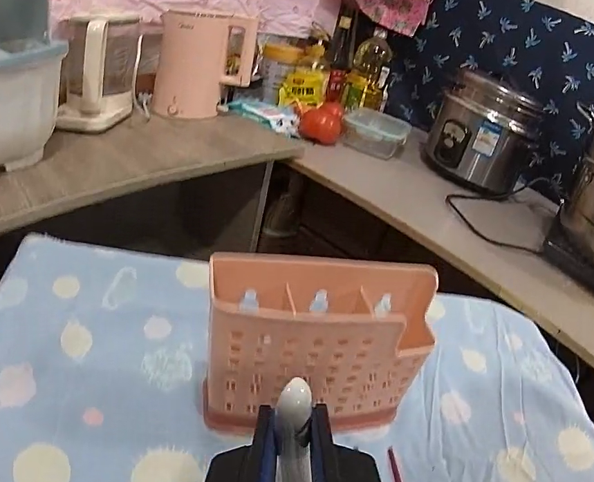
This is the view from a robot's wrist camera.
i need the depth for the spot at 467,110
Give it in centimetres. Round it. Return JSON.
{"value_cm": 86}
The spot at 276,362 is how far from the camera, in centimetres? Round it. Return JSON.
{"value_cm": 30}
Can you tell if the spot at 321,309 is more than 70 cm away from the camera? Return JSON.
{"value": false}
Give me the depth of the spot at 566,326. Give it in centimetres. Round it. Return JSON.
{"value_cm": 56}
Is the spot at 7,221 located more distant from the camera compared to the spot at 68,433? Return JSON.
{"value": true}
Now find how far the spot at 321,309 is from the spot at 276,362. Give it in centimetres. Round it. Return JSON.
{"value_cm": 8}
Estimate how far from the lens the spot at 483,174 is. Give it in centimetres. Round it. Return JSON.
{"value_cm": 90}
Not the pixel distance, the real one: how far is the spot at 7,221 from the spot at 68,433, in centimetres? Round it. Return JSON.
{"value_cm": 29}
